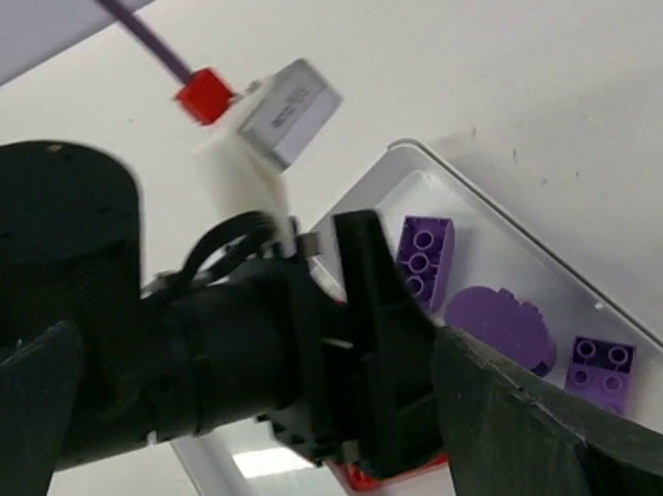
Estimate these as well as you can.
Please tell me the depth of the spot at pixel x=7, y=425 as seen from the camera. Estimated at 0.106 m.
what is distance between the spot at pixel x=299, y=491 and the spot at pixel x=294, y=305 It comes to 0.240 m.
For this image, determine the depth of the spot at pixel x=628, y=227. That's 0.408 m.
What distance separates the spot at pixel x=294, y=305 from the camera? 0.237 m or so.
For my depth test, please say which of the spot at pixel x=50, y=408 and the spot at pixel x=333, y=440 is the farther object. The more distant is the spot at pixel x=333, y=440.
